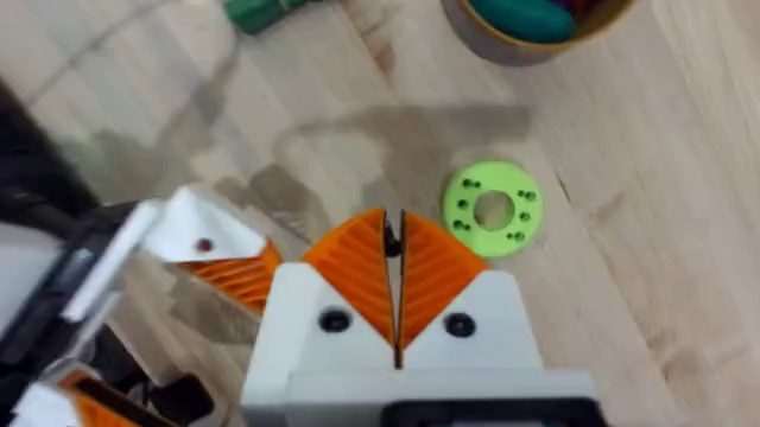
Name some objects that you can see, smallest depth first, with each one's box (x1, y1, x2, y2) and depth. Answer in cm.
- brown bowl: [442, 0, 634, 66]; 33.6 cm
- green object: [443, 161, 543, 257]; 39.4 cm

